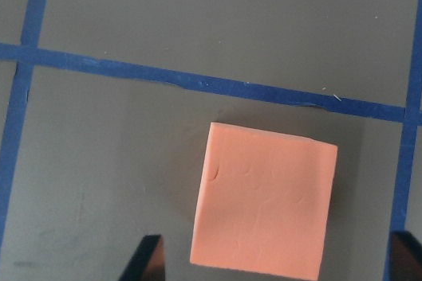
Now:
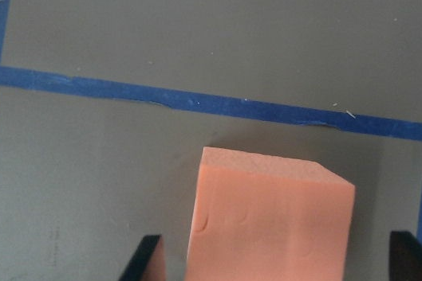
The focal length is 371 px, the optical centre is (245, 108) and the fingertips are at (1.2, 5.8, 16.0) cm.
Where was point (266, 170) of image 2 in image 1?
[266, 134]
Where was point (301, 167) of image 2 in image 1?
[295, 137]
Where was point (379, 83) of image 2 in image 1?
[361, 72]
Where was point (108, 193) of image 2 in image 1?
[128, 160]
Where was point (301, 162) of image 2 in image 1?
[295, 136]
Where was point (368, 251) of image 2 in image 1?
[351, 215]
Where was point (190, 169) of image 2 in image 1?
[199, 141]
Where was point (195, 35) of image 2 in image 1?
[206, 26]
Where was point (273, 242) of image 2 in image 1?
[271, 189]
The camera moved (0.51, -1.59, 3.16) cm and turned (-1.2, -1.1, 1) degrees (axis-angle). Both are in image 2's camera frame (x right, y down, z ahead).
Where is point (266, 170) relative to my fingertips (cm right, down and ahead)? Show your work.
In image 1: (266, 134)
Lens distortion: small
Corrected for the turn = (266, 134) rotated by (1.2, 1.1, -1) degrees = (274, 126)
Parallax in y = 126 - 170 = -44 px
Pixels from centre = 126 - 108 = 18 px
Depth = (focal length * move down - pixels from centre * move ahead) / parallax = (371 * (-1.59) - 18 * 3.16) / (-44) = (-589.89 - 56.88) / (-44) = -646.77 / (-44) = 14.7 cm
Right of the camera = (x - centre x) * depth / focal length = (266 - 245) * 14.7 / 371 = 0.8 cm
Down from the camera = (y - centre y) * depth / focal length = (170 - 108) * 14.7 / 371 = 2.5 cm
From the fingertips = (right, down, depth) - fingertips = (0.8, 2.5, 14.7) - (1.2, 5.8, 16.0) = (-0.4, -3.3, -1.3) cm
Between the fingers? no
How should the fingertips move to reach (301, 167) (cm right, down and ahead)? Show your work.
In image 1: (295, 137)
Lens distortion: small
Corrected for the turn = (295, 137) rotated by (1.2, 1.1, -1) degrees = (303, 128)
Parallax in y = 128 - 167 = -39 px
Pixels from centre = 128 - 108 = 20 px
Depth = (focal length * move down - pixels from centre * move ahead) / parallax = (371 * (-1.59) - 20 * 3.16) / (-39) = (-589.89 - 63.2) / (-39) = -653.09 / (-39) = 16.7 cm
Right of the camera = (x - centre x) * depth / focal length = (301 - 245) * 16.7 / 371 = 2.5 cm
Down from the camera = (y - centre y) * depth / focal length = (167 - 108) * 16.7 / 371 = 2.7 cm
From the fingertips = (right, down, depth) - fingertips = (2.5, 2.7, 16.7) - (1.2, 5.8, 16.0) = (1.3, -3.1, 0.7) cm
Between the fingers? no
